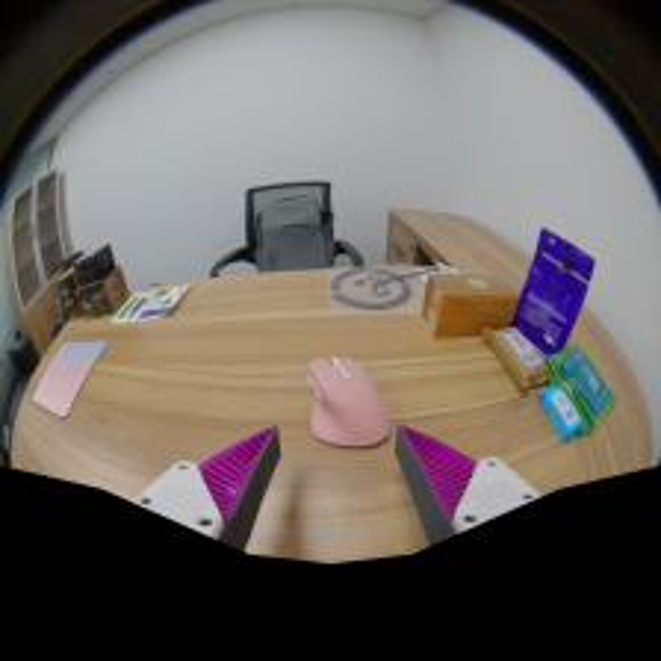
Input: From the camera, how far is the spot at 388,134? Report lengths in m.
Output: The photo places the spot at 388,134 at a depth of 1.211 metres.
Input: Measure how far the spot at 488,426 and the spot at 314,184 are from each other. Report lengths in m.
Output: Going straight from the spot at 488,426 to the spot at 314,184 covers 1.231 metres.
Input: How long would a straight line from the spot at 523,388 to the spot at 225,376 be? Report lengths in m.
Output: The actual distance between the spot at 523,388 and the spot at 225,376 is close to 0.397 metres.
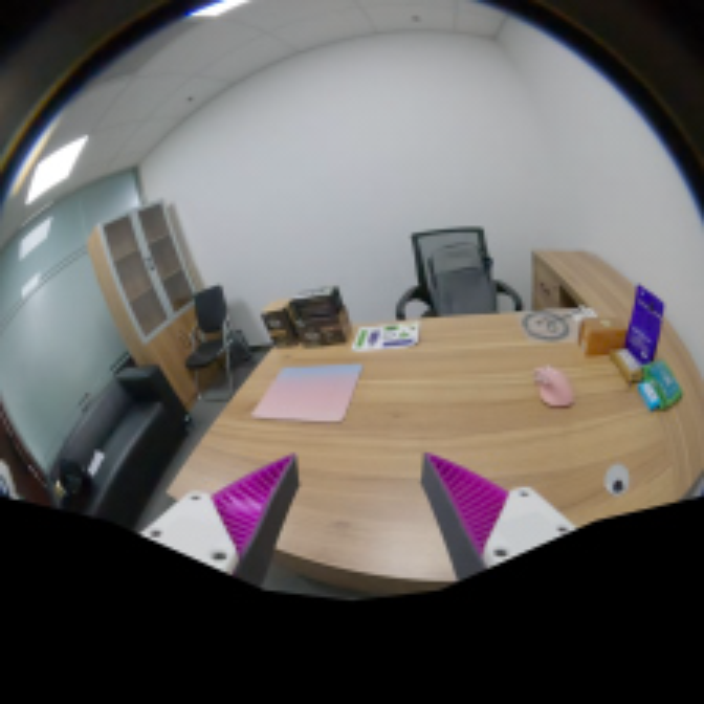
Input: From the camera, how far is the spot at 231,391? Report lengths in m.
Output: The photo places the spot at 231,391 at a depth of 2.143 metres.
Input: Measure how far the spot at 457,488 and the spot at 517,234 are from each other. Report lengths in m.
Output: Going straight from the spot at 457,488 to the spot at 517,234 covers 1.969 metres.
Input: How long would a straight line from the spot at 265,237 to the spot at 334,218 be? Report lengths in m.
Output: The actual distance between the spot at 265,237 and the spot at 334,218 is close to 0.615 metres.
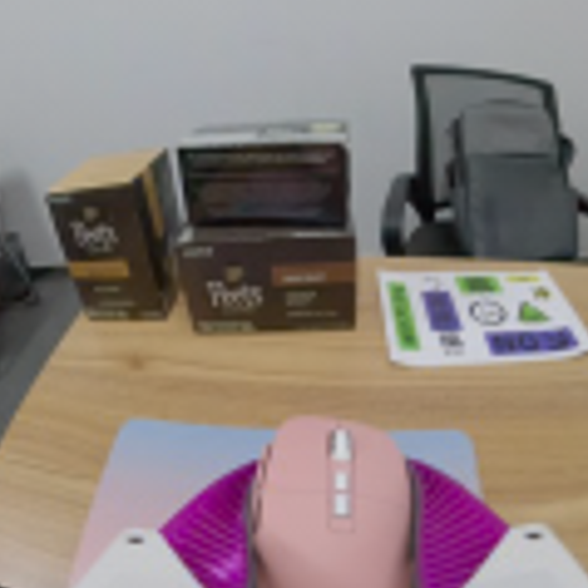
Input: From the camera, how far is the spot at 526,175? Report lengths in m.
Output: The photo places the spot at 526,175 at a depth of 0.904 metres.
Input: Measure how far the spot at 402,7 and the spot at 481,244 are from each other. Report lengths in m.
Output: Going straight from the spot at 402,7 to the spot at 481,244 covers 0.900 metres.
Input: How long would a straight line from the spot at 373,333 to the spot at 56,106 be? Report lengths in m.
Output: The actual distance between the spot at 373,333 and the spot at 56,106 is close to 1.756 metres.
